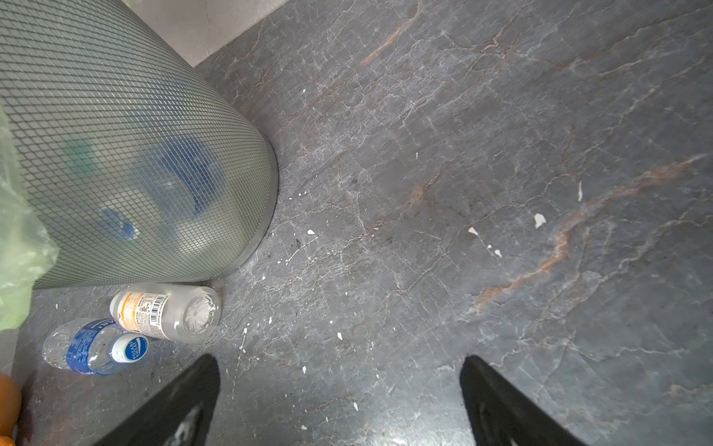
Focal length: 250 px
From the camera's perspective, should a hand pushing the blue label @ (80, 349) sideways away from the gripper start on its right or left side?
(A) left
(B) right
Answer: (B) right
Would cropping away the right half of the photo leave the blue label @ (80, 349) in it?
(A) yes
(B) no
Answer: (A) yes
